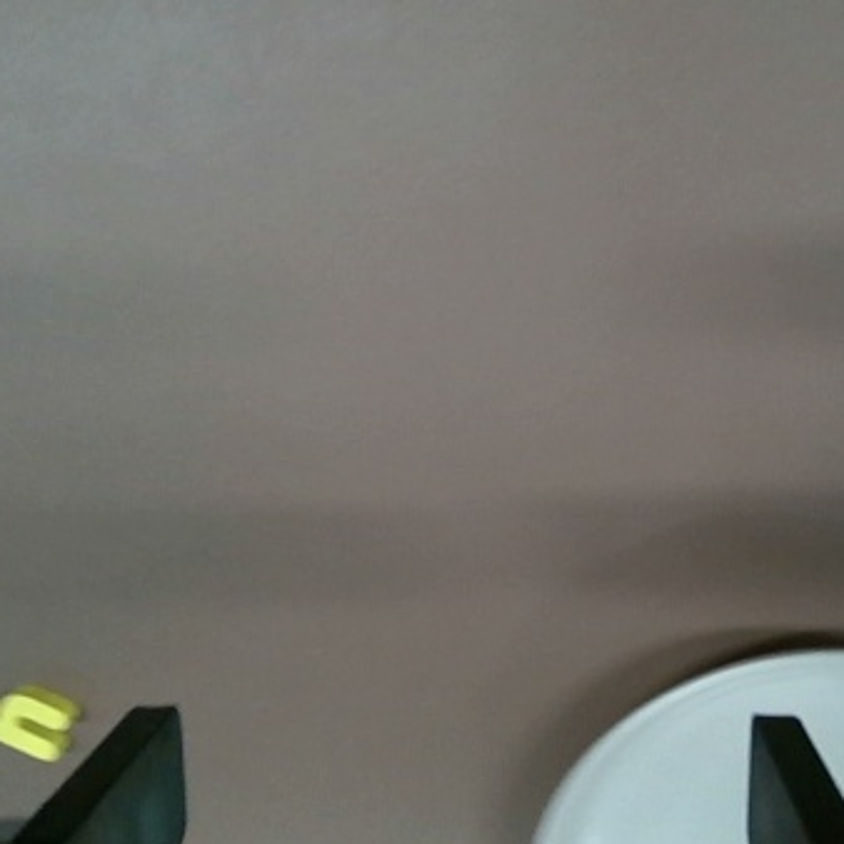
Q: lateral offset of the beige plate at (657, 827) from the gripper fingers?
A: 55 mm right.
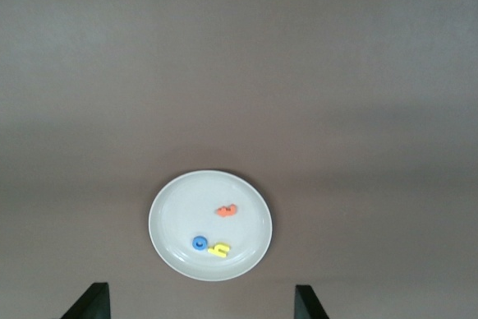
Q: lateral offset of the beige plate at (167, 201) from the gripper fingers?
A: 80 mm left.
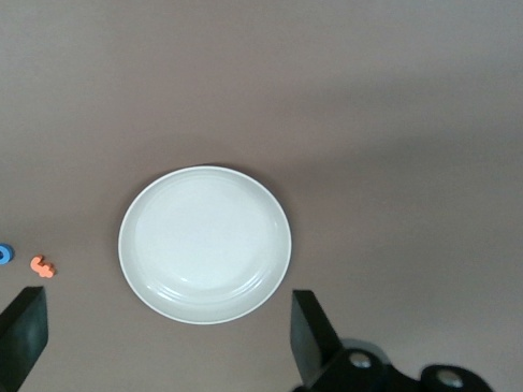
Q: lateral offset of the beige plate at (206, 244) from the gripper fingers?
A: 22 mm right.
